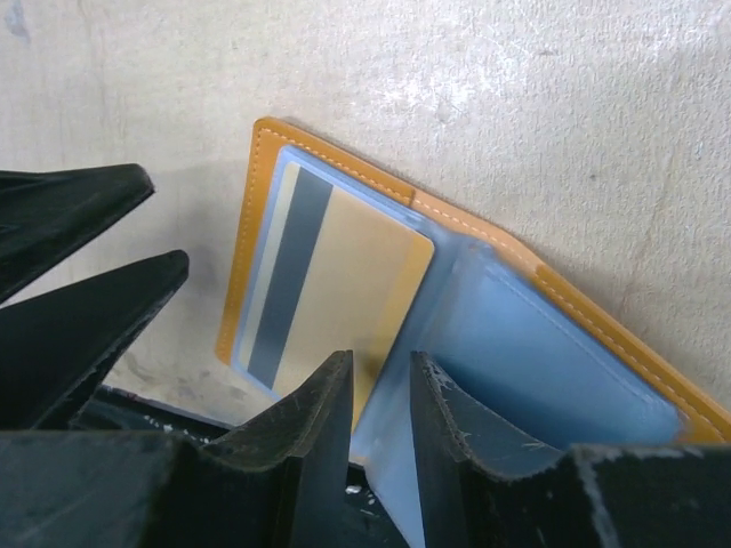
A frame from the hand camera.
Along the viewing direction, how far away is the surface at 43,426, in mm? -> 140 mm.
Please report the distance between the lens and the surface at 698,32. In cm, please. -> 10.0 cm.
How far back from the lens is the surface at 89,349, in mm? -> 153 mm.
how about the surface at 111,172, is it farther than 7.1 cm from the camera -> Yes.
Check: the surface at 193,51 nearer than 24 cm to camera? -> Yes.
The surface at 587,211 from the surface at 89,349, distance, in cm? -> 14.8 cm.
